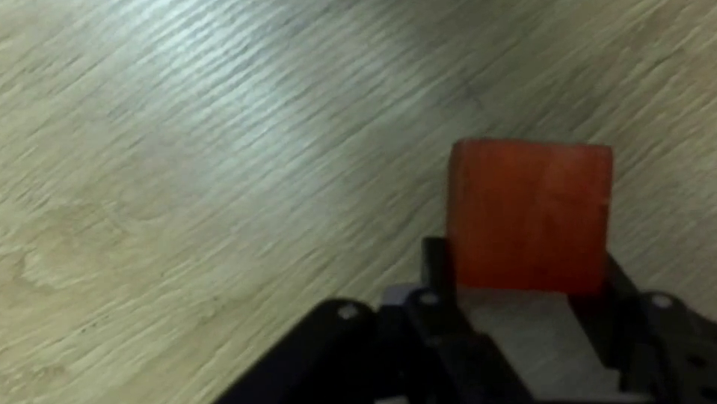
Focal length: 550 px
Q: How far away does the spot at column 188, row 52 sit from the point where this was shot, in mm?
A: Somewhere near 183 mm.
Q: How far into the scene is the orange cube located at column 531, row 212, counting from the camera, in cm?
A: Its depth is about 14.0 cm.
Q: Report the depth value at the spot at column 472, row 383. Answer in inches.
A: 3.5 in or so.
